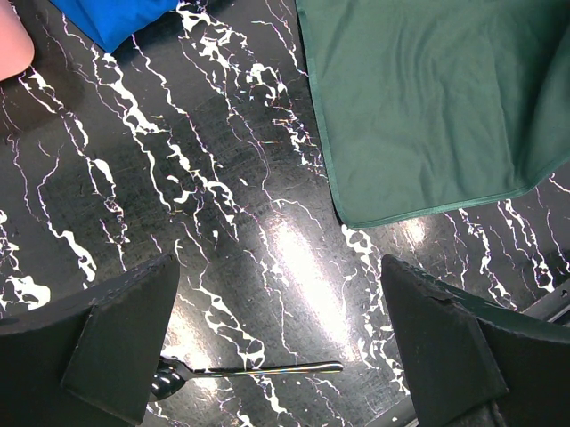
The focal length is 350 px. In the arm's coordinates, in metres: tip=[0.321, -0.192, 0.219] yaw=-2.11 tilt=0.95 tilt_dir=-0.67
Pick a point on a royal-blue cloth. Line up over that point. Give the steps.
Royal-blue cloth: at (108, 21)
Spot straight below the gripper: (244, 249)
Offset right in the picture ~ -0.129 m
Offset up in the picture ~ 0.200 m
Picture right, in the arm's axes = (cos(yaw), sin(yaw)) = (cos(-2.11), sin(-2.11)) = (-0.513, -0.858)
Picture up, in the arm's axes = (-sin(yaw), cos(yaw)) = (0.858, -0.513)
Move = offset right * picture right + offset up * picture up = -0.129 * (-0.513, -0.858) + 0.200 * (0.858, -0.513) = (0.238, 0.008) m
Target = tip + move = (0.321, -0.192) + (0.238, 0.008) = (0.559, -0.184) m
Distance to move = sqrt(0.238**2 + 0.008**2) = 0.238 m
Lined up before moving (within 0.02 m)? 0.238 >= 0.02, so no
